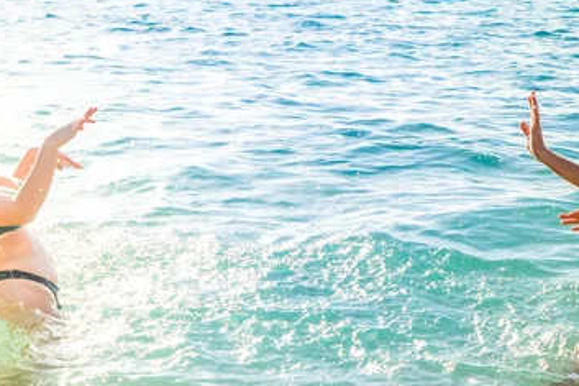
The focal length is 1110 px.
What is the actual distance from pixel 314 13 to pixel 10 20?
5.24 meters

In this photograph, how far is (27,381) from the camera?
6332 millimetres

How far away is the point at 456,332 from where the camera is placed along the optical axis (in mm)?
7119

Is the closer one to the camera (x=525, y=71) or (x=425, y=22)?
(x=525, y=71)

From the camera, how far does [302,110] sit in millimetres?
13186

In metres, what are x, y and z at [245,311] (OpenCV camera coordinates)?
(-0.29, 0.78, 7.38)

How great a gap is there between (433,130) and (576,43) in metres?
5.31

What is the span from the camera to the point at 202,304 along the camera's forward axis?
24.5 feet

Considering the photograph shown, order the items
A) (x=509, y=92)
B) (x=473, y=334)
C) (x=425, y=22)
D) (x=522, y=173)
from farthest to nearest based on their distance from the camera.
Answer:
(x=425, y=22) → (x=509, y=92) → (x=522, y=173) → (x=473, y=334)

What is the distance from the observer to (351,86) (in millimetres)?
14391

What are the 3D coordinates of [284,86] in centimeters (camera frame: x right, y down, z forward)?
(-6, -138, 1444)

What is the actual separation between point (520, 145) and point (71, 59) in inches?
287

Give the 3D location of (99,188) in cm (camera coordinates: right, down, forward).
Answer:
(-175, -4, 1022)

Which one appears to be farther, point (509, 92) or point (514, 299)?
point (509, 92)

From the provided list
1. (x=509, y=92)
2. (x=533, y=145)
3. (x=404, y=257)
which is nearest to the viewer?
(x=533, y=145)

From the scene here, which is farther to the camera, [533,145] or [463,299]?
[463,299]

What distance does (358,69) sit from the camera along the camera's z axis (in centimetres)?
1530

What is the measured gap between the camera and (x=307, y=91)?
14.2 m

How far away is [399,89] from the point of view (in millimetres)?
14149

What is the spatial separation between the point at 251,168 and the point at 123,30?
8.23m

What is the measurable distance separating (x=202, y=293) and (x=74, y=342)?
3.78 ft

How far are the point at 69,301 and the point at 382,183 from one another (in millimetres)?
3841

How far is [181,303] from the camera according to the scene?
24.6ft
